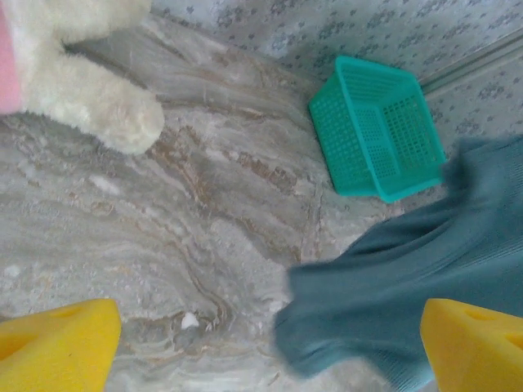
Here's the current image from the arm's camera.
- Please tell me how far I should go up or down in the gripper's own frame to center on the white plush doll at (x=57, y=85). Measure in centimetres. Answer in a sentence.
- The TCP, moving up or down in the gripper's own frame to center on the white plush doll at (x=57, y=85), needs to go 4.0 centimetres up.
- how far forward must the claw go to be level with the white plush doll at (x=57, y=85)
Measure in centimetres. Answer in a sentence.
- In the pointing direction, the distance still to close between the jaws and the white plush doll at (x=57, y=85) is 21.9 centimetres.
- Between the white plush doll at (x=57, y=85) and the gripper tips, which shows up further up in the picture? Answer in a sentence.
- The white plush doll at (x=57, y=85) is further up in the picture.
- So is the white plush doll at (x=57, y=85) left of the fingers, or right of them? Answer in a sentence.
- Relative to my fingers, the white plush doll at (x=57, y=85) is on my left.
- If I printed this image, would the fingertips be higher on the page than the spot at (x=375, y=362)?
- Yes.
